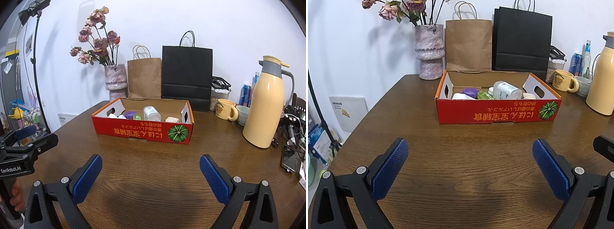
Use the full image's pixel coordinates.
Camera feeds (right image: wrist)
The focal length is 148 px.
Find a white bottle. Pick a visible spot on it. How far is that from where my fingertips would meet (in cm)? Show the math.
Where the fingertips would meet: at (469, 133), depth ≈ 13.1 cm
White bottle: at (506, 90), depth ≈ 40.0 cm
Forward = object depth - fingertip depth = 40.0 - 13.1 = 26.9 cm
Right of the fingertips ≈ 10.0 cm
Down from the fingertips ≈ -4.8 cm
Total distance = √(forward² + right² + down²) = √(26.9² + 10.0² + (-4.8)²) = 29.1 cm
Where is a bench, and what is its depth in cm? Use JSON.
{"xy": [428, 126], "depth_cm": 34.4}
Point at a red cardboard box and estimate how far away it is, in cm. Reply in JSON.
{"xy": [495, 111], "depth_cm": 34.1}
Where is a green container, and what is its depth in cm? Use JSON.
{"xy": [484, 95], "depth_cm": 43.5}
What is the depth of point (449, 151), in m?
0.276
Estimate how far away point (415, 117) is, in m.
0.374
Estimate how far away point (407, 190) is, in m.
0.185
